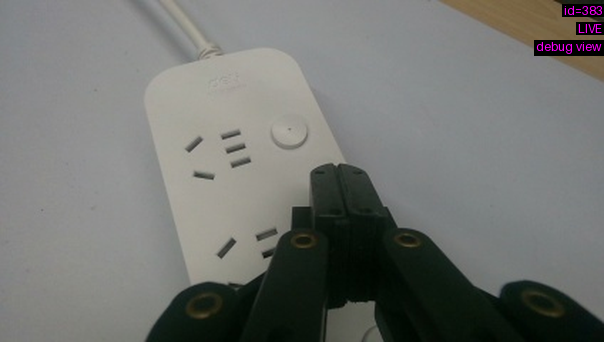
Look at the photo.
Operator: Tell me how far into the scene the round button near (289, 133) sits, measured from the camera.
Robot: 120 mm.
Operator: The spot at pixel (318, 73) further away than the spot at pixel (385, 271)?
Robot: Yep.
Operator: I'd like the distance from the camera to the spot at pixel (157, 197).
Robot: 137 mm.
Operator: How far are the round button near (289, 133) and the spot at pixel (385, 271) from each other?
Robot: 67 mm.
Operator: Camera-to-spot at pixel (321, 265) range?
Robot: 63 mm.
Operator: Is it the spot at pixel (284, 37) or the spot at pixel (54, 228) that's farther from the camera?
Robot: The spot at pixel (284, 37).
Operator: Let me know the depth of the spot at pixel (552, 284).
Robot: 144 mm.
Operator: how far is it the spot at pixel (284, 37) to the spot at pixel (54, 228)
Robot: 147 mm.
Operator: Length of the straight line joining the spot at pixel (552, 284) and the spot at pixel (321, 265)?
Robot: 144 mm.
